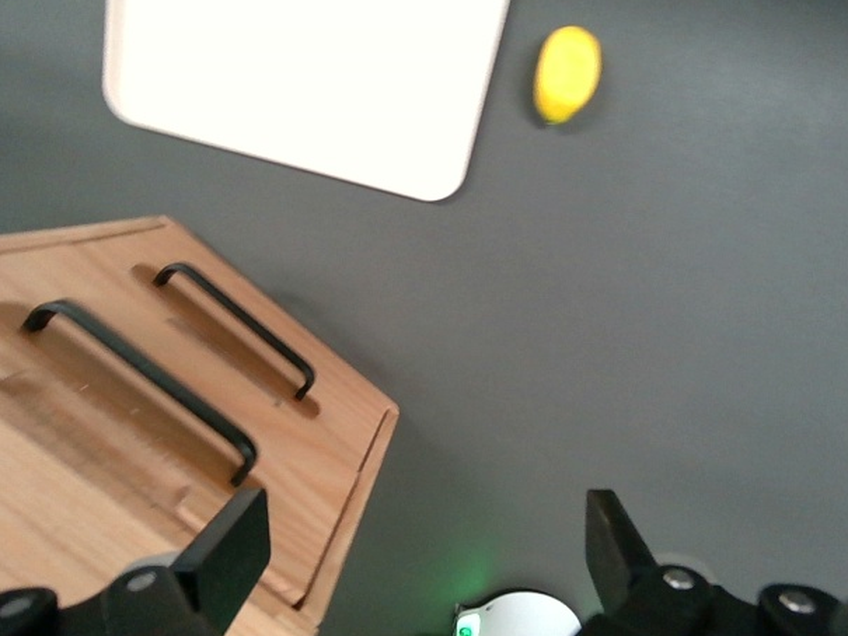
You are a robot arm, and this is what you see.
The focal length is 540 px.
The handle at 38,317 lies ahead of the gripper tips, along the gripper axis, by 18.1 centimeters.
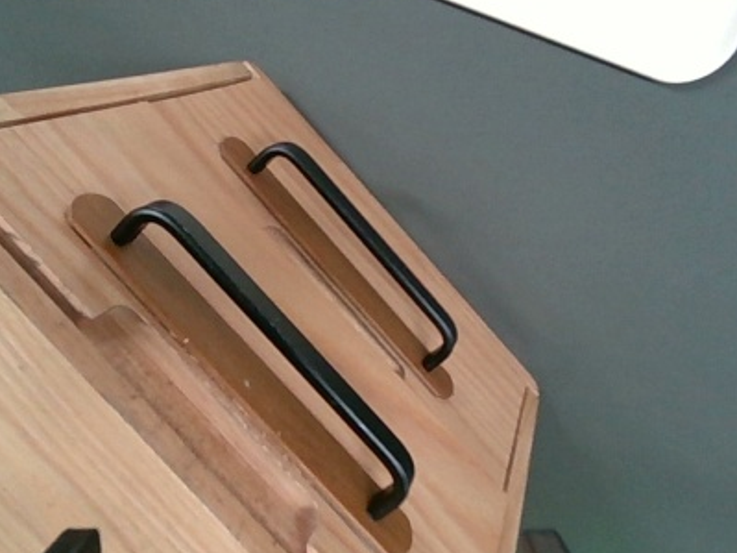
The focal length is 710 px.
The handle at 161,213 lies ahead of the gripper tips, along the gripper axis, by 14.4 centimeters.
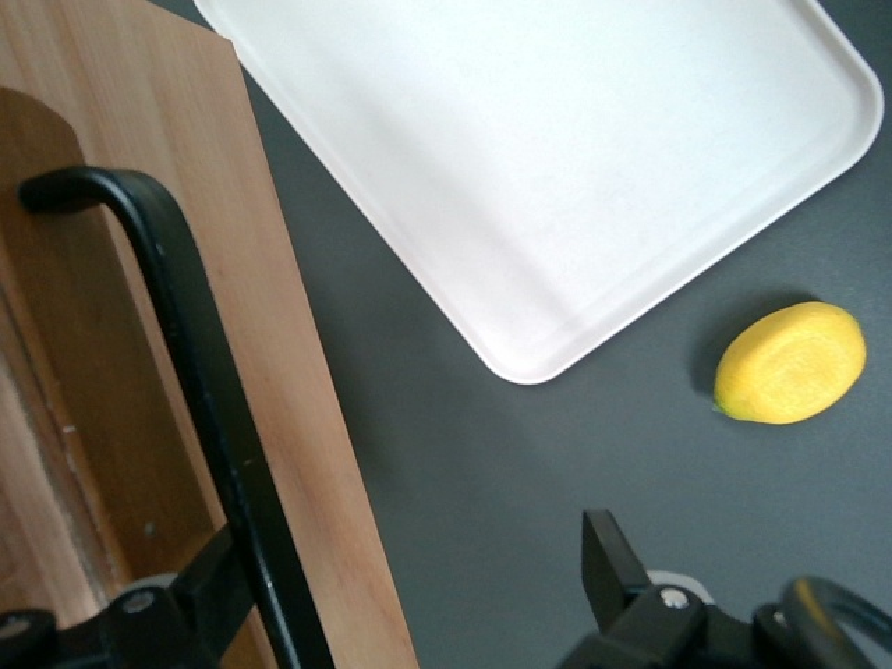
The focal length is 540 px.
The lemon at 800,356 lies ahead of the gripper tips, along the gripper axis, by 14.2 centimeters.
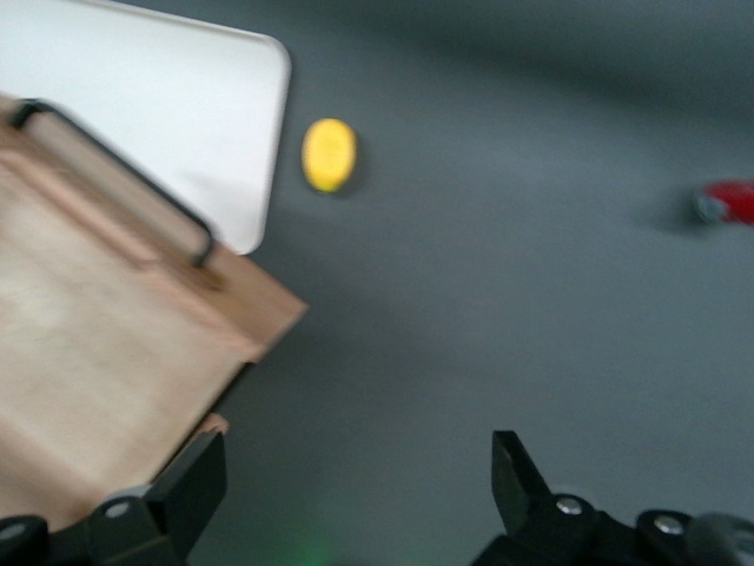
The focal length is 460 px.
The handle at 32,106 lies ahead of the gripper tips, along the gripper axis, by 18.6 centimeters.
